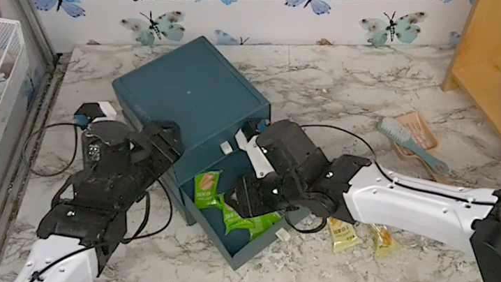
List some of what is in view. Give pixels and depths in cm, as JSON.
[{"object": "wooden zigzag shelf", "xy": [484, 66], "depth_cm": 110.2}]
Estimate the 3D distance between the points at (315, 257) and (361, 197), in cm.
33.0
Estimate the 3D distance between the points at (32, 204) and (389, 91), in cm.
76.2
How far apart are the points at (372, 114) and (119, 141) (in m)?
0.64
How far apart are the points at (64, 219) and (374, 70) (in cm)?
79.5
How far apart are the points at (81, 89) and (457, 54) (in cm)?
81.1
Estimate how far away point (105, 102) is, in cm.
76.5
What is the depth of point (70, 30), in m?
1.22
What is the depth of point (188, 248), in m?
0.94
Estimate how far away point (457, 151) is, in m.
1.07
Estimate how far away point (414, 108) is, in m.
1.13
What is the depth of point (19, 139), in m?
1.14
